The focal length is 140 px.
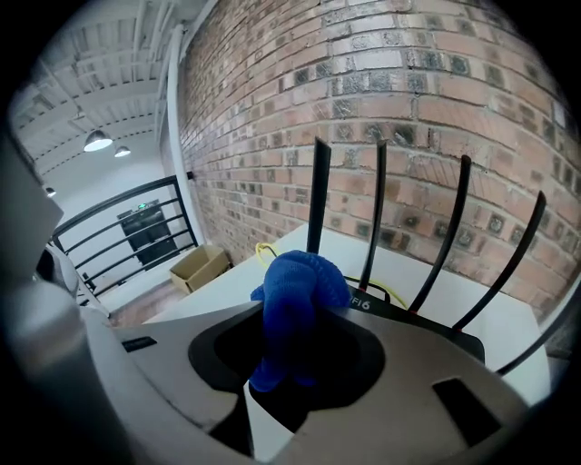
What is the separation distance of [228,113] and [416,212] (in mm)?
856

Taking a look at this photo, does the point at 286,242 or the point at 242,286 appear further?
the point at 286,242

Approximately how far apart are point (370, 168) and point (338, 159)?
8.8cm

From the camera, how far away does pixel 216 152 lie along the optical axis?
72.4 centimetres

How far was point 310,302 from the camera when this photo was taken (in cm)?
7.8

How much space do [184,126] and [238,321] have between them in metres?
1.83

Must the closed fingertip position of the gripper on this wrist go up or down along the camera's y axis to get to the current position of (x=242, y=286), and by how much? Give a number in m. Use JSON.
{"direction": "down", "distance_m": 0.053}

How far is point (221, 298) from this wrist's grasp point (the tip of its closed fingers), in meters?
0.18

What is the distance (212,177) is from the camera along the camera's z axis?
884mm

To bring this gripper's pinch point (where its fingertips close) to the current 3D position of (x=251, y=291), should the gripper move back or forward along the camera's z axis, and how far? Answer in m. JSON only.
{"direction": "forward", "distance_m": 0.132}

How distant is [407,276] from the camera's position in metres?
0.24

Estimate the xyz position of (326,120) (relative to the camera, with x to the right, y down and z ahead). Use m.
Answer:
(0.096, -0.294, 0.296)

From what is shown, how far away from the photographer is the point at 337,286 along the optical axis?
99 millimetres

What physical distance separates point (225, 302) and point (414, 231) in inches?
17.17

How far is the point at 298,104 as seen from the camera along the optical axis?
32.0 cm

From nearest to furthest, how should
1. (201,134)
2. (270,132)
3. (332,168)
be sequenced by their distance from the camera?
(332,168)
(270,132)
(201,134)

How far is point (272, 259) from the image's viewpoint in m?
0.31

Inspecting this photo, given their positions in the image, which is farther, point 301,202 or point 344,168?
point 301,202

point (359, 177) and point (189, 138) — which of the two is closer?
point (359, 177)

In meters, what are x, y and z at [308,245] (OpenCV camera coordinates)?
(0.018, 0.013, 0.132)

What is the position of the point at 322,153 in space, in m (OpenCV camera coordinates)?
(0.025, -0.059, 0.095)

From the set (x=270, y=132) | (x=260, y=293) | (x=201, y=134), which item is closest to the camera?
(x=260, y=293)

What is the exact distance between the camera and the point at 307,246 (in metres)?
0.13

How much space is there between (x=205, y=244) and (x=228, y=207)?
634mm

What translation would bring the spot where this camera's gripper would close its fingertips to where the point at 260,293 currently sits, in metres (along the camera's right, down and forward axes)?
(-0.020, 0.002, 0.009)

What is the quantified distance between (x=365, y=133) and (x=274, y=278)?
0.36 m

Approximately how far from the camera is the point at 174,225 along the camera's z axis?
4.141ft
